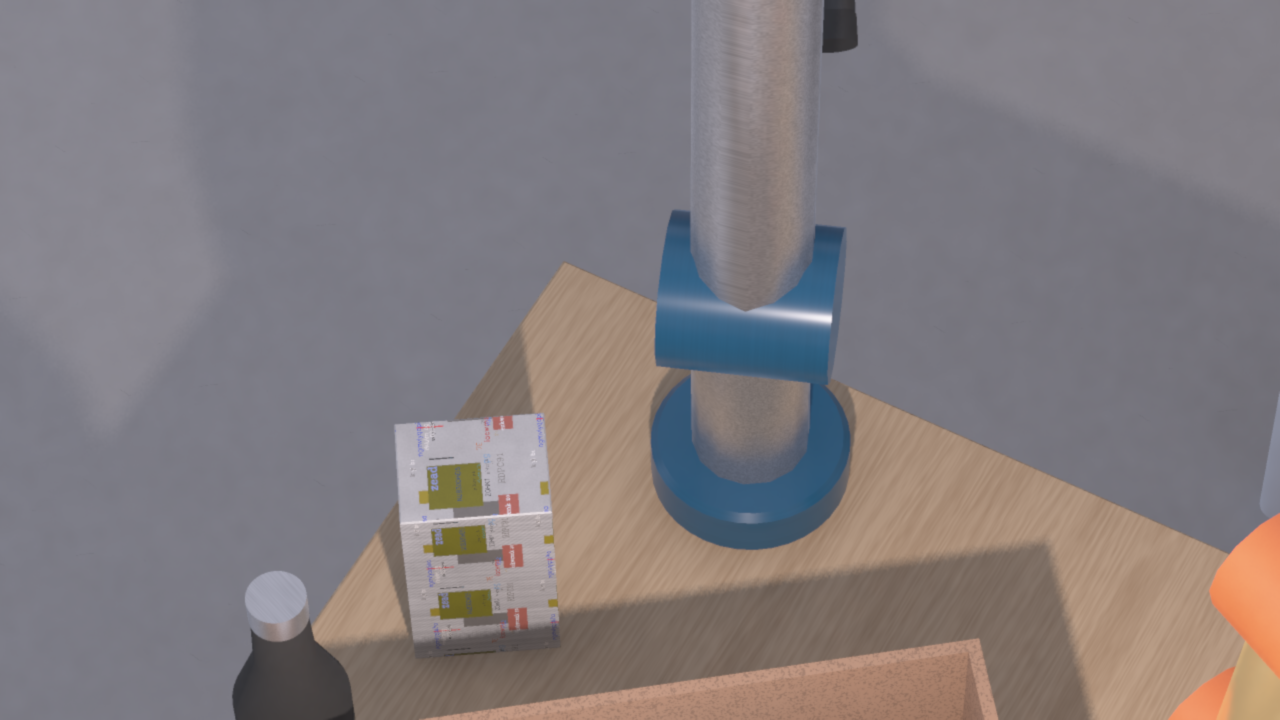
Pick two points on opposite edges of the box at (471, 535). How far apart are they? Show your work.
Physical span ≈ 7.9 cm
Edge pixels: (402, 541), (552, 530)
Span in pixels = sqrt((552 - 402)^2 + (541 - 530)^2) = 150 px
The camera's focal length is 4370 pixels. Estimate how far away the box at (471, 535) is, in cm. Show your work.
Depth = focal length * physical span / span in pixels = 4370 * 7.9 / 150 = 230.2 cm
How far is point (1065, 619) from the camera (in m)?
2.381
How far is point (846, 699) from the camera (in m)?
2.192
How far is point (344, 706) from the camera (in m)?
2.194
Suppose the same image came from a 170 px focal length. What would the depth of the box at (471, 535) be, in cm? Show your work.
Depth = focal length * physical span / span in pixels = 170 * 7.9 / 150 = 9.0 cm
